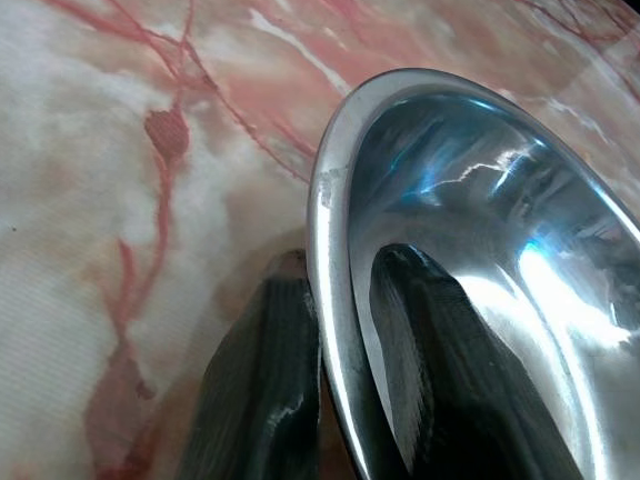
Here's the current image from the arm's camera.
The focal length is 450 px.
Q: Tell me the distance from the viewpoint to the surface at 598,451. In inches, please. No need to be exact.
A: The camera is 6 inches from the surface at 598,451.
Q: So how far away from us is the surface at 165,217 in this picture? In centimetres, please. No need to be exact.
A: Estimated at 13 centimetres.
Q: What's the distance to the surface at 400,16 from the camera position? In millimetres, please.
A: Roughly 289 millimetres from the viewpoint.
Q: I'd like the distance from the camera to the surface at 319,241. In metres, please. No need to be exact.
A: About 0.08 metres.
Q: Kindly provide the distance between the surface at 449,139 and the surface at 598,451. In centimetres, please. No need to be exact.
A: About 12 centimetres.
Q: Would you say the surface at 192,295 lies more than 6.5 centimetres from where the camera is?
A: Yes
